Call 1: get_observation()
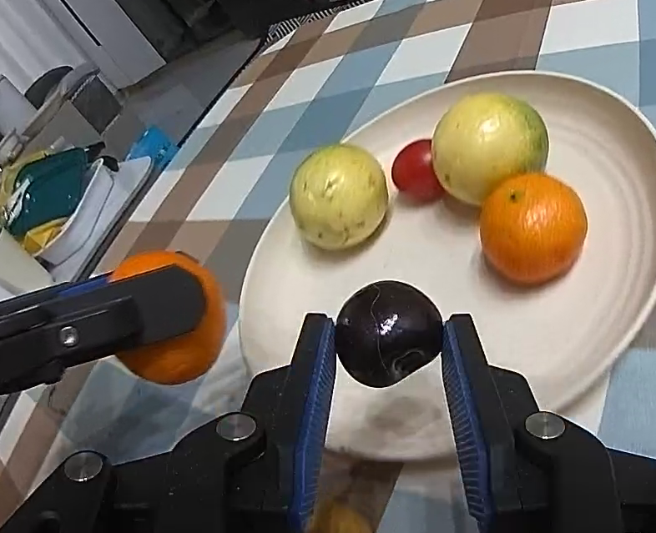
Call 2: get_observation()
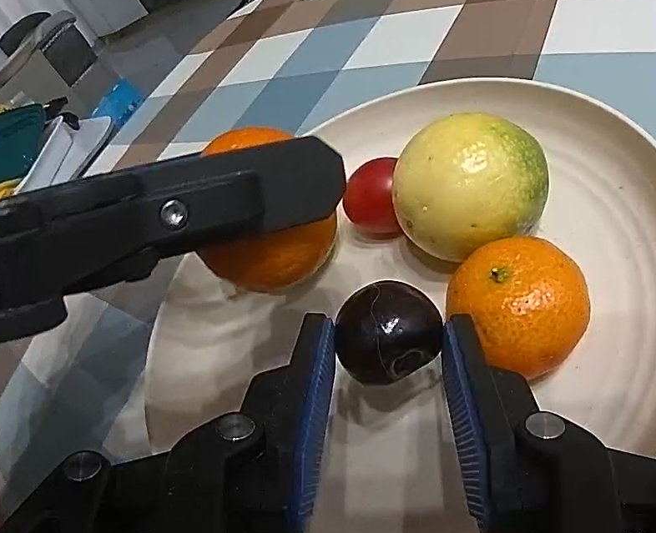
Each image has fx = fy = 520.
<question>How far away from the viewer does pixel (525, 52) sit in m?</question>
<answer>0.238</answer>
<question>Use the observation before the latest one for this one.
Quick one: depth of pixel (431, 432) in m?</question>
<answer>0.172</answer>
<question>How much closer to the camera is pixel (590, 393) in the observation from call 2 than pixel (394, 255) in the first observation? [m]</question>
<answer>0.114</answer>
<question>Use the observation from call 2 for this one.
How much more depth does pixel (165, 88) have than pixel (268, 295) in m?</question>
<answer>0.250</answer>
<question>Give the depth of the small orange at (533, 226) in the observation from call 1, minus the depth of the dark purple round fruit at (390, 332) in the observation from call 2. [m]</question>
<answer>0.048</answer>
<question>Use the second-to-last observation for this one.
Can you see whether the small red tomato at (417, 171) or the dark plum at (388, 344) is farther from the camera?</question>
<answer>small red tomato</answer>
